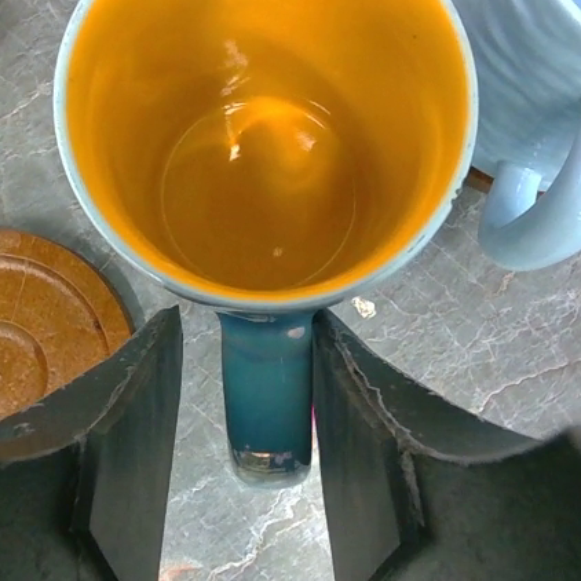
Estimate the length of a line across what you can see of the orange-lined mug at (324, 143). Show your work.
True size ≈ 7.6 cm
Edge pixels: (129, 258), (470, 59)
Size in the image = sqrt((470 - 129)^2 + (258 - 59)^2) = 395 px
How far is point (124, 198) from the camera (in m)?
0.134
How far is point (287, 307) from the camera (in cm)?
11.1
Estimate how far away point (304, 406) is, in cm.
12.8
